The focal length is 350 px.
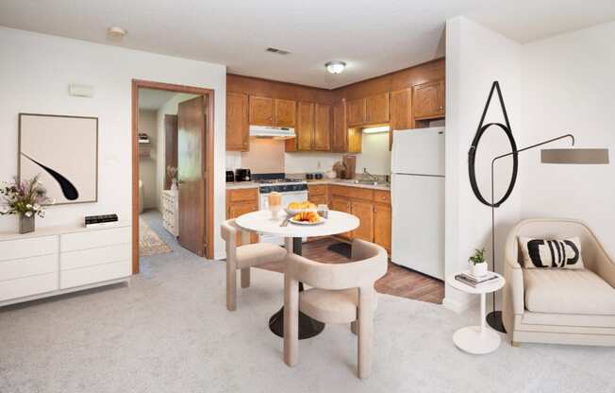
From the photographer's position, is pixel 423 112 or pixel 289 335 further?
pixel 423 112

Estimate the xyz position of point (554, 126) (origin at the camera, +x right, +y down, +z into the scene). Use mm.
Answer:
(2382, -679, 3336)

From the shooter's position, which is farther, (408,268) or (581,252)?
(408,268)

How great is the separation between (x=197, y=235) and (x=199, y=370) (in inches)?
103

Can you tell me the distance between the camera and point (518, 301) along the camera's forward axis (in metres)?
2.29

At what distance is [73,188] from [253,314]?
2.24m

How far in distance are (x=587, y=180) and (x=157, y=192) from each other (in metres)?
8.27

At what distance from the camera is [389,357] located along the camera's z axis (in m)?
2.25

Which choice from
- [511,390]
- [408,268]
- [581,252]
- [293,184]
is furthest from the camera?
[293,184]

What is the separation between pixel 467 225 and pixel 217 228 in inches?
114

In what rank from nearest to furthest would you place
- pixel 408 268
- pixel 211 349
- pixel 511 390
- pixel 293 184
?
pixel 511 390, pixel 211 349, pixel 408 268, pixel 293 184

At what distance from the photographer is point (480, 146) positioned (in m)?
3.07

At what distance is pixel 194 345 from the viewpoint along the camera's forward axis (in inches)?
94.4

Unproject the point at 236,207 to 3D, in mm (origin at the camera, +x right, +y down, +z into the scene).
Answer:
(-933, 142, 4527)

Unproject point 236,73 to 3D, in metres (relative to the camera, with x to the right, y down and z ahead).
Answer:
(-0.96, -1.65, 4.64)

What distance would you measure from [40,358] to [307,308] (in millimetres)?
1772

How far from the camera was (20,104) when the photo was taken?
10.4 ft

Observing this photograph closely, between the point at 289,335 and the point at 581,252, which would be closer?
the point at 289,335

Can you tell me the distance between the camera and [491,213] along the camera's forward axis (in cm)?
327

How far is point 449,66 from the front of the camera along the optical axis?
9.64ft

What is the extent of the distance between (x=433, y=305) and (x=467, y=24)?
242 centimetres

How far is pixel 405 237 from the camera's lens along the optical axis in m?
3.98

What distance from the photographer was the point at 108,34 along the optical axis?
10.6 ft
